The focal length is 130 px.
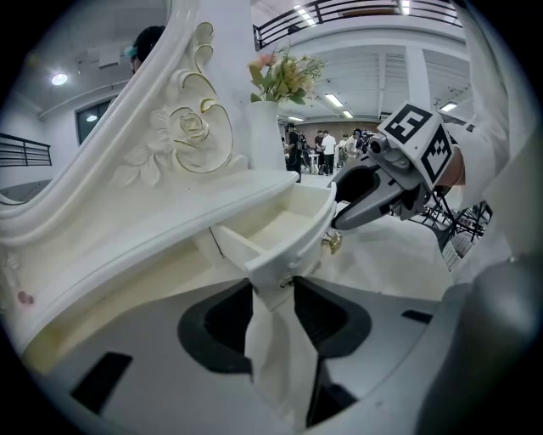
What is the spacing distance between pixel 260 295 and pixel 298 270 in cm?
3.7

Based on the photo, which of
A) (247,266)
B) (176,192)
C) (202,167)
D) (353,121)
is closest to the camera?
(247,266)

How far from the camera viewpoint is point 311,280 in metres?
0.088

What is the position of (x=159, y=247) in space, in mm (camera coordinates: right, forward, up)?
(-92, 83, -24)

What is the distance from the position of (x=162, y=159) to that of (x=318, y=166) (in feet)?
15.354

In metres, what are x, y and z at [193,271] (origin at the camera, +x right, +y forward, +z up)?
(-0.115, 0.164, -0.079)

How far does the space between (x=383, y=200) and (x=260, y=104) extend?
0.928 feet

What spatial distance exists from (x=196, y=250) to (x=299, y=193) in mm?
197

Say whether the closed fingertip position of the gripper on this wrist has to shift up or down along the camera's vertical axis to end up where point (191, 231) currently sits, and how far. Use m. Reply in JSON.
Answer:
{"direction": "up", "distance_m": 0.042}

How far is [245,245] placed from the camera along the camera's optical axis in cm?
10.3

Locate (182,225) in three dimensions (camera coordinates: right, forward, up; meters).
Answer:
(-0.076, 0.097, -0.007)

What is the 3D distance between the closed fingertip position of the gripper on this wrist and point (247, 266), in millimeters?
45

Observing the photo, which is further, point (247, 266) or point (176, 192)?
point (176, 192)

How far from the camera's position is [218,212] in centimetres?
11.5

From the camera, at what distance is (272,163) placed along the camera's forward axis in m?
0.290

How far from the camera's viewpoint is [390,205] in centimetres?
12.4

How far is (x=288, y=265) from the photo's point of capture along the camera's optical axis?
0.096 metres

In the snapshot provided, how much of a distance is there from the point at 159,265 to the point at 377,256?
0.350 m

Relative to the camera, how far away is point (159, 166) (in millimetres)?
149

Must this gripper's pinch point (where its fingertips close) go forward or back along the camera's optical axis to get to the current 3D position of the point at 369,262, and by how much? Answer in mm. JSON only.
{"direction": "forward", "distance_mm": 41}

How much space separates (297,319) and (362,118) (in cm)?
636.7

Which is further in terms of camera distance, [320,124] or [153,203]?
[320,124]

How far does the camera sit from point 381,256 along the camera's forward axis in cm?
15.6

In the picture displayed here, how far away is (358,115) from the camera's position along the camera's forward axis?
3.644m

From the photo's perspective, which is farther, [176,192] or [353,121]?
[353,121]

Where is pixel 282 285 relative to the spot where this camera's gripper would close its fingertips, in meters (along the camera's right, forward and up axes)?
(0.001, -0.010, -0.003)

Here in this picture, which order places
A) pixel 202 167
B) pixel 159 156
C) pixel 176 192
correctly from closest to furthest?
pixel 159 156 → pixel 176 192 → pixel 202 167
